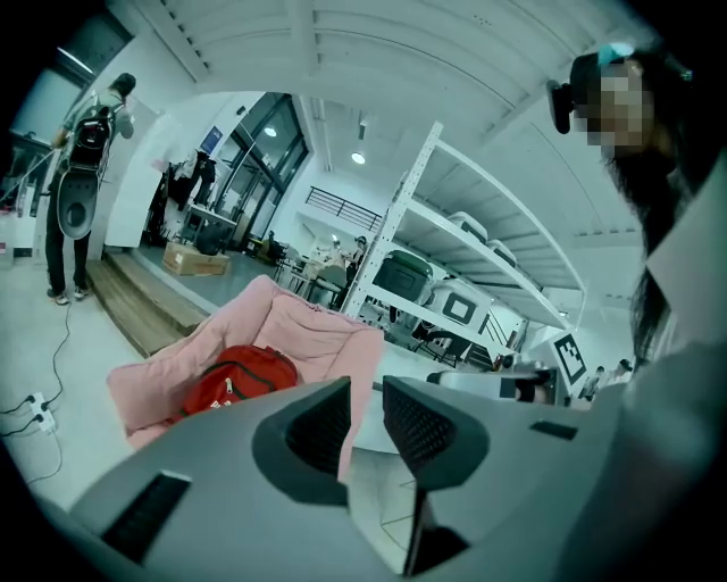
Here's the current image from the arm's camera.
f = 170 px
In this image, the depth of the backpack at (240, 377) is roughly 0.4 m.
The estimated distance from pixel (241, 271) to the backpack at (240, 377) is 3.0 m.
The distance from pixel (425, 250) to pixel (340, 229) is 5.1 m.
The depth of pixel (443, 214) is 1.2 m.
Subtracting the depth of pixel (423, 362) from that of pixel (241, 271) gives 1.4 m.
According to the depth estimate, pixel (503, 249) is 0.9 m from the camera.
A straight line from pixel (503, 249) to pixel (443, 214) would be 0.5 m long.
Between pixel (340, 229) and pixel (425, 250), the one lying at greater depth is pixel (340, 229).
